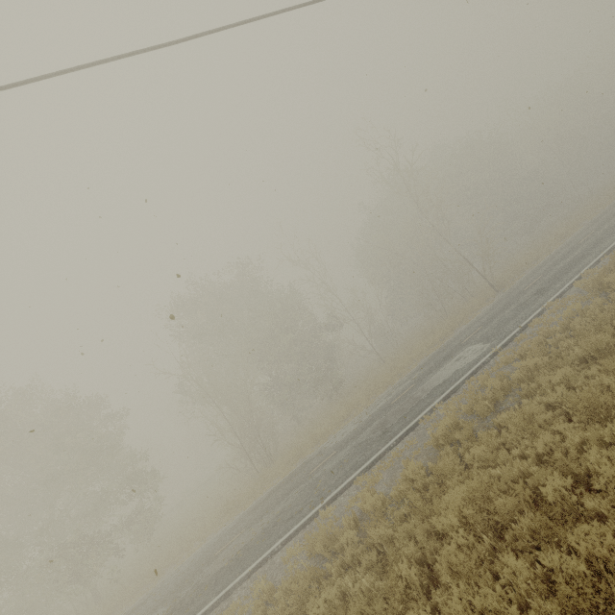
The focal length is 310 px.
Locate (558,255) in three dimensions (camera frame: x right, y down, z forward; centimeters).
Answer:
(1563, -326, 1912)

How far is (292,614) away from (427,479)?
4053 millimetres

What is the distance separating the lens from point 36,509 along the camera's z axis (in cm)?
2345

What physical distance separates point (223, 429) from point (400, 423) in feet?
46.4

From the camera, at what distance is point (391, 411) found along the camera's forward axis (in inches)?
543

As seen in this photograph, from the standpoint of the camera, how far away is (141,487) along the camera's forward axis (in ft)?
70.5

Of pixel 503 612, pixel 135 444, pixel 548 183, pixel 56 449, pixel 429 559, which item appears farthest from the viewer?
pixel 135 444

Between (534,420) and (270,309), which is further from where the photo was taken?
(270,309)

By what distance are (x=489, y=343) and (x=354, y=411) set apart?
10418 mm

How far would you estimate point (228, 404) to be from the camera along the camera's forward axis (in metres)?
22.7

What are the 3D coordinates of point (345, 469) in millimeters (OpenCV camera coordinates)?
(1422, 6068, 11523)

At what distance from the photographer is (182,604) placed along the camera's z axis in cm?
1057

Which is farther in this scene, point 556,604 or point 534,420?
point 534,420

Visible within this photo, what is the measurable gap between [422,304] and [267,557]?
23.0m

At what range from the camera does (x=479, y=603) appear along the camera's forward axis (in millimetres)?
3791

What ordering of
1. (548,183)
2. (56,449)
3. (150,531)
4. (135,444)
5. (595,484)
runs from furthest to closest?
(135,444) > (548,183) > (150,531) > (56,449) > (595,484)

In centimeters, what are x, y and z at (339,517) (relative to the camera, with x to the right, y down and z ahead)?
(95, 618, 905)

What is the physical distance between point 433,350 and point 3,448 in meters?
28.1

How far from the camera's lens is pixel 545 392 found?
746cm

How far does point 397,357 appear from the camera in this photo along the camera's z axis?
26.5 meters

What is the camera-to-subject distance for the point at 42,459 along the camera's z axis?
1989 cm

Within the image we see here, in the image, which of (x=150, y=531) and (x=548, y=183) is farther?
(x=548, y=183)
